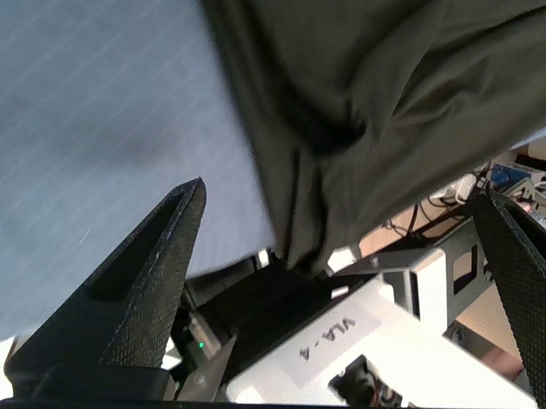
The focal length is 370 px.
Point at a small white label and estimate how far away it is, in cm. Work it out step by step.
Location: (335, 333)
Opposite edges: (286, 371), (364, 309)
Apparent span = √((364 − 286)² + (371 − 309)²) = 100 px
True span ≈ 9.4 cm
Distance = focal length × true span ÷ apparent span = 370 × 9.4 ÷ 100 = 34.8 cm
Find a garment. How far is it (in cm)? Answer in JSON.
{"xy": [393, 88], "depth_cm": 16.3}
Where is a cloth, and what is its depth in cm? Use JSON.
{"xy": [92, 115], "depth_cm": 11.5}
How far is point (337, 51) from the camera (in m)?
0.15
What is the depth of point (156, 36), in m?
0.12
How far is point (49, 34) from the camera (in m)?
0.10
